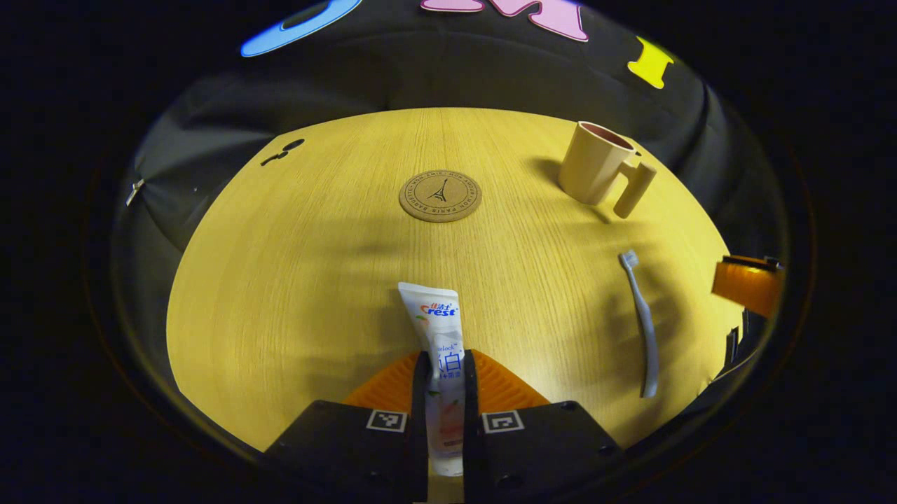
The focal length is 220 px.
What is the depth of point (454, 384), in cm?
10.4
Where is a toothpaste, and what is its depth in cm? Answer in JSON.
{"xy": [431, 303], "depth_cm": 13.2}
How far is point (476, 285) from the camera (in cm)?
18.3
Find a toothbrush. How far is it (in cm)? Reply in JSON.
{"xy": [627, 257], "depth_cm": 19.6}
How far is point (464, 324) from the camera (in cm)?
16.4
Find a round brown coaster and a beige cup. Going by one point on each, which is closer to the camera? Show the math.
Round brown coaster: pixel (440, 194), depth ≈ 24.1 cm
Beige cup: pixel (603, 156), depth ≈ 17.7 cm
Compare the depths: 17.7 < 24.1
Closer: beige cup
